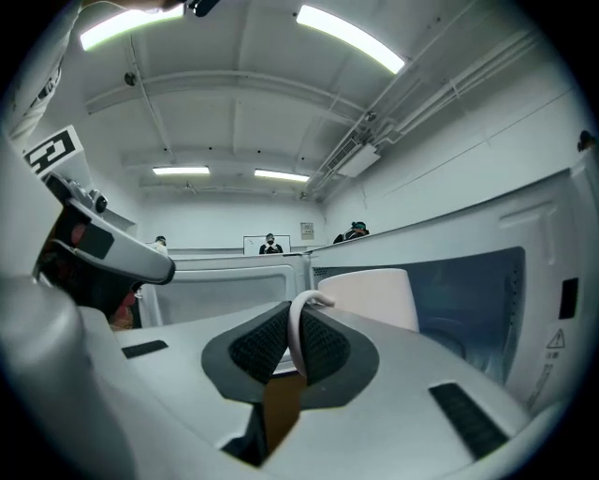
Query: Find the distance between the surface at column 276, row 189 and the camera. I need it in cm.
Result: 404.1
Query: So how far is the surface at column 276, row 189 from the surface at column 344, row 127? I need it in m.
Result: 2.433
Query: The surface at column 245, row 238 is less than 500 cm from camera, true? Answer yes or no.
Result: yes
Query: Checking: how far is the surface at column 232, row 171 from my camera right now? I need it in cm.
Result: 329.9
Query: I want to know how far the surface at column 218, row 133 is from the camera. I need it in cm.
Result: 226.1
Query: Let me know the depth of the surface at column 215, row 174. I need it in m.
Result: 3.309
